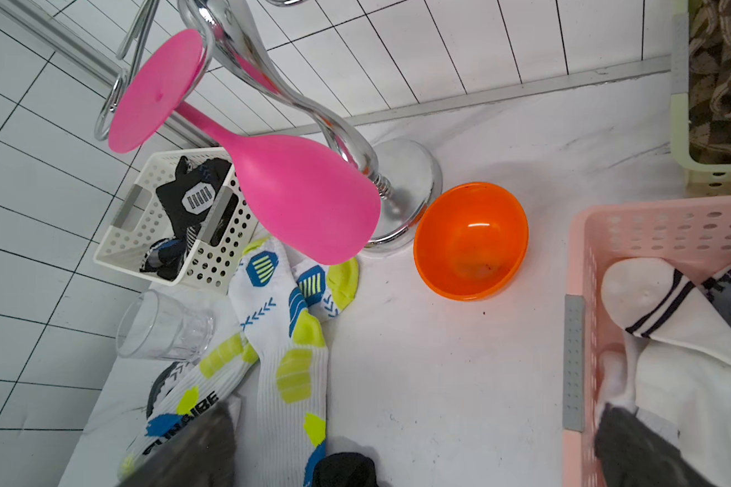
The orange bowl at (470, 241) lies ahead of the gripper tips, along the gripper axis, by 27.3 cm.
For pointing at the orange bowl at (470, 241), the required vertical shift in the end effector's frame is down.
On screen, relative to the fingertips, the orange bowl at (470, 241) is higher.
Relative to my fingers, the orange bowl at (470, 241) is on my right.
